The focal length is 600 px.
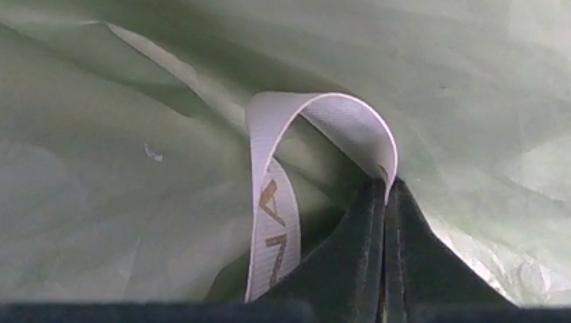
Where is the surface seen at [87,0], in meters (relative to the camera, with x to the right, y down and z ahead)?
(-0.044, -0.036, 0.143)

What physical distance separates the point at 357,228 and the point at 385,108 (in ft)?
0.148

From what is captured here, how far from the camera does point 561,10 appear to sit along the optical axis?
132mm

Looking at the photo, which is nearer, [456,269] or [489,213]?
[456,269]

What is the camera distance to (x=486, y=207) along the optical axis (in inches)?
6.23

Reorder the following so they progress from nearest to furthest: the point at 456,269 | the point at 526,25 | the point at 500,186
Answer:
the point at 456,269 → the point at 526,25 → the point at 500,186

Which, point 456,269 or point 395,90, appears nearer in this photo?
point 456,269

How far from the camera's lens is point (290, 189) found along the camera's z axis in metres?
0.143

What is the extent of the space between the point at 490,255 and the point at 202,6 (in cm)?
10.2

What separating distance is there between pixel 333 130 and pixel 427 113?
0.93 inches

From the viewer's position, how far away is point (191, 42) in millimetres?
146

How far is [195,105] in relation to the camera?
146mm

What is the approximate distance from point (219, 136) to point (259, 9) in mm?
32

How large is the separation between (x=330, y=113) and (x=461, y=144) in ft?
0.116

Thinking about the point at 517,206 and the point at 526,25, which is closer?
the point at 526,25

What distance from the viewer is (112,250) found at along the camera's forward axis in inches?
6.16

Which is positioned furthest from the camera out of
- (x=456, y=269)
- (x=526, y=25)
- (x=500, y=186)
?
(x=500, y=186)

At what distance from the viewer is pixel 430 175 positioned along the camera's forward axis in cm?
15.4

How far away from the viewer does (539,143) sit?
147 millimetres

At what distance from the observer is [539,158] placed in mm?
149

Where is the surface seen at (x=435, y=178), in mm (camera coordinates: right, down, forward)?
(39, 5, 154)

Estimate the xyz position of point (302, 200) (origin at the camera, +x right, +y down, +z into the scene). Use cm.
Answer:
(0.5, 0.9, 14.8)
